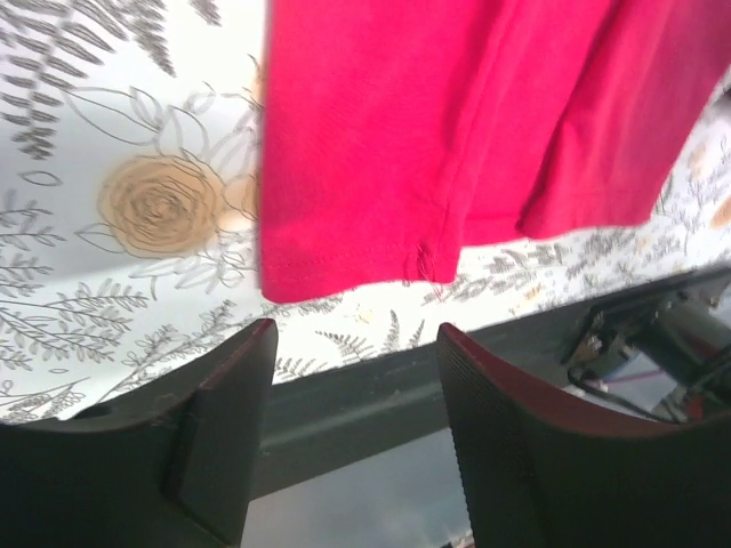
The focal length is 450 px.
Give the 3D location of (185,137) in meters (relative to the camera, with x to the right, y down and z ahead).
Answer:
(-0.054, -0.045, 0.142)

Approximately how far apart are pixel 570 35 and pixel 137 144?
16.6cm

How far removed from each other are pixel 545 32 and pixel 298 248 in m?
0.126

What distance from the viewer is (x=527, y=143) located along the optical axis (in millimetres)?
202

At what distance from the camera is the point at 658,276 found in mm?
367

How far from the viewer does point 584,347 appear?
1.246 ft

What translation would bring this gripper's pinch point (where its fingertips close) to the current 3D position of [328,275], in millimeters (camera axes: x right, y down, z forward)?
(-11, -19, 45)

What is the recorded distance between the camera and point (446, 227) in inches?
7.75

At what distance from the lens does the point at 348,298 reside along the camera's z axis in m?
0.223

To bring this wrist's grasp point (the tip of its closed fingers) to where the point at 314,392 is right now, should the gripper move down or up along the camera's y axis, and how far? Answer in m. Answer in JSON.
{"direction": "down", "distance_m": 0.049}

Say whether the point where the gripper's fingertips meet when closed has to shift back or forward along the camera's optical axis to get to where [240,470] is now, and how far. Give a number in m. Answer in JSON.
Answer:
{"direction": "back", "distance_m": 0.041}

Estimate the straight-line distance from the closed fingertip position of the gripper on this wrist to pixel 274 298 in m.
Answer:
0.054

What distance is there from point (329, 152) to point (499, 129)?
0.078 m

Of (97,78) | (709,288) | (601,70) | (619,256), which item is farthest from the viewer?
(709,288)

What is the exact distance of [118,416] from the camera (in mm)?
71

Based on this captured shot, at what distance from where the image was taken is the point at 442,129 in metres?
0.173

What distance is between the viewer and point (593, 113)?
7.81 inches

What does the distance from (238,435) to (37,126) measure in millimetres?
102

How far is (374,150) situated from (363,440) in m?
0.229

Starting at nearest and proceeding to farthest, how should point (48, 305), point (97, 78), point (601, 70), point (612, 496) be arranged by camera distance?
point (612, 496) → point (97, 78) → point (48, 305) → point (601, 70)

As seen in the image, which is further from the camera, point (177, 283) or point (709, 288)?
point (709, 288)

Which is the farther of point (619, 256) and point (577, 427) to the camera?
point (619, 256)

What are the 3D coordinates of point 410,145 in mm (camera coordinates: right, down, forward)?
(21, -52, 174)

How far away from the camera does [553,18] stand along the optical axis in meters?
0.167

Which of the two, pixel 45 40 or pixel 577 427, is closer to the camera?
pixel 577 427

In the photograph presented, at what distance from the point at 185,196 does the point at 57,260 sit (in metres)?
0.047

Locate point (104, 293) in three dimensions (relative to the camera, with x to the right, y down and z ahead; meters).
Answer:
(-0.093, 0.006, 0.164)
